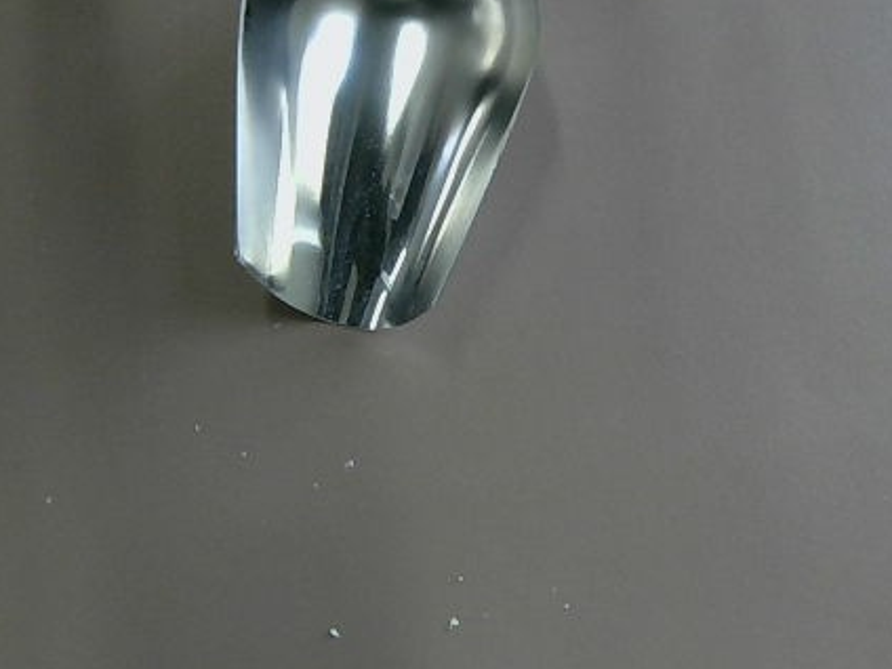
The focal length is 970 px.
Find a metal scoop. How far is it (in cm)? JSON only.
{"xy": [386, 95], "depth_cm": 32.8}
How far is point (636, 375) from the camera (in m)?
0.34
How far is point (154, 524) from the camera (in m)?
0.33
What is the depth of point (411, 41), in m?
0.33
